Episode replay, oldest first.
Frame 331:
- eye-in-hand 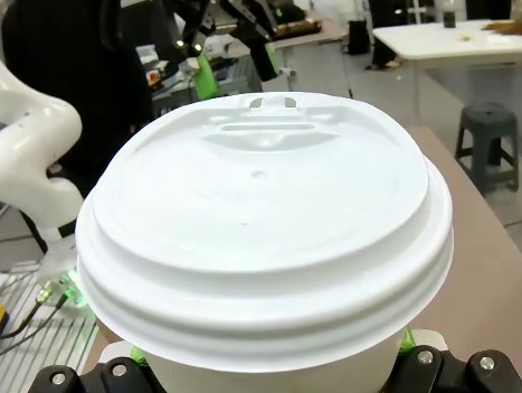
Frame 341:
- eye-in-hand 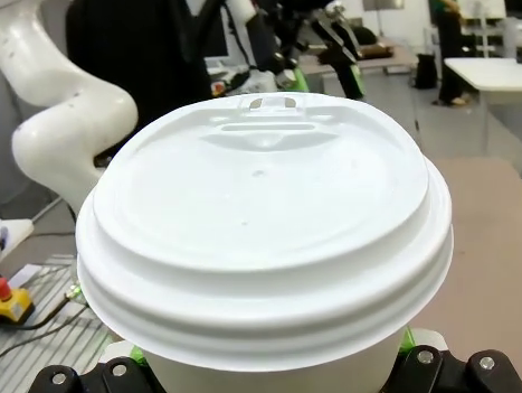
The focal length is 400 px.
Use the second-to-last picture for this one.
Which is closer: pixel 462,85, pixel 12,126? pixel 12,126
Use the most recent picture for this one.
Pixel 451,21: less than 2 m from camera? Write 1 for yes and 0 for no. 0
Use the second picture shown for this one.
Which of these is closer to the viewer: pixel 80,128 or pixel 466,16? pixel 80,128
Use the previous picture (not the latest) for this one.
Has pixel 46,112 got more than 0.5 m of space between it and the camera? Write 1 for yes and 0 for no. 1
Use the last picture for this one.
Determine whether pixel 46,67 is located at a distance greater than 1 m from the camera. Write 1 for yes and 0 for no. 0
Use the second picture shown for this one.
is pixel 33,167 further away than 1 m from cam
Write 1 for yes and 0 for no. 0
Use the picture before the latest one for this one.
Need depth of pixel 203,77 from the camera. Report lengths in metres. approximately 0.361 m
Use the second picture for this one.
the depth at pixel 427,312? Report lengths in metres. approximately 0.427 m
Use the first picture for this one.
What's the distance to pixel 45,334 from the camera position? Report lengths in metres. approximately 0.733 m
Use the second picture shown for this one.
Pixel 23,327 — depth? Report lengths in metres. approximately 0.685 m
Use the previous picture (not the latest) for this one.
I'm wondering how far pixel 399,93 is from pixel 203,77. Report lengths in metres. approximately 3.304 m
